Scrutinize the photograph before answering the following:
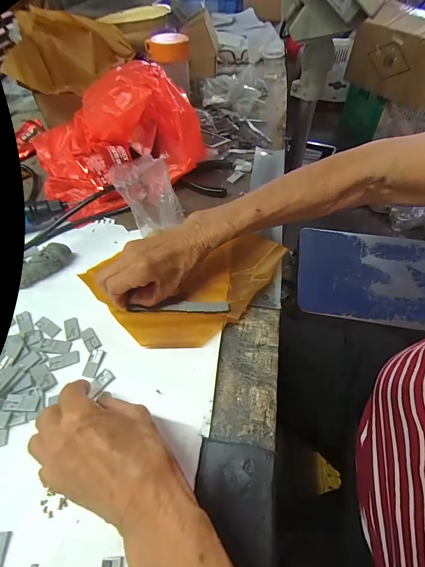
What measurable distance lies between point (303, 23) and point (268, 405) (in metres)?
0.594

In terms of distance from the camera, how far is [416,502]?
215mm

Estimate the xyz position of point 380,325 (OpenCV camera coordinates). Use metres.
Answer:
(0.529, 0.132, 0.919)

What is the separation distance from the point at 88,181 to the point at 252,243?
0.303 meters

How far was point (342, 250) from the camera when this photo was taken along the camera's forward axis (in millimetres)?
1082

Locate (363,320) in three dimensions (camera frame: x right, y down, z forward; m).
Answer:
(0.480, 0.118, 0.932)

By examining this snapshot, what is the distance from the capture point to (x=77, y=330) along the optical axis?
0.317 metres

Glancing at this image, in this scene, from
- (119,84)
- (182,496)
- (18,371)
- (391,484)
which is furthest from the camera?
(119,84)

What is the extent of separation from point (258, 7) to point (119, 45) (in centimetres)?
121.2

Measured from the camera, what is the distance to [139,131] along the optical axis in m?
0.509

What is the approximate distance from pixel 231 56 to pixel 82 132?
2.272ft

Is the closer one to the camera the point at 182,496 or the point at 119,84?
the point at 182,496

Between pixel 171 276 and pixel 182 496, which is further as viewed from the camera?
pixel 171 276

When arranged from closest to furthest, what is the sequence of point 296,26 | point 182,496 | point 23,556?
point 182,496, point 23,556, point 296,26

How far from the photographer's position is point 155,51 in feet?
1.931

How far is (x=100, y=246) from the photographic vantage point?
40.0 centimetres

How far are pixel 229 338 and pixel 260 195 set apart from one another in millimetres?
157

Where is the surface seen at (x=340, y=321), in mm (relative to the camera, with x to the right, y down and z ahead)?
(408, 119, 928)

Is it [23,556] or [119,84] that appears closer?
[23,556]

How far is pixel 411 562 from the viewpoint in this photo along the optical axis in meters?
0.205

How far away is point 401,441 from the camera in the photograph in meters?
0.246

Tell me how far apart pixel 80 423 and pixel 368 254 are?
1158 millimetres

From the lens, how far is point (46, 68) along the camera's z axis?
0.573 metres
